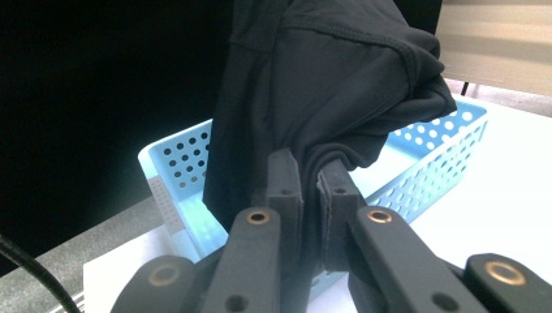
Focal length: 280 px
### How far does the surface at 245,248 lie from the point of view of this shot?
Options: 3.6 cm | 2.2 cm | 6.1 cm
6.1 cm

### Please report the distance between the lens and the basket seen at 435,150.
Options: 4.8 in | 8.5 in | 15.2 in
8.5 in

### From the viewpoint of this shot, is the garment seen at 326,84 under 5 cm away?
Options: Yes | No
No

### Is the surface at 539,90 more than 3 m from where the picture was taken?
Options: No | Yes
No

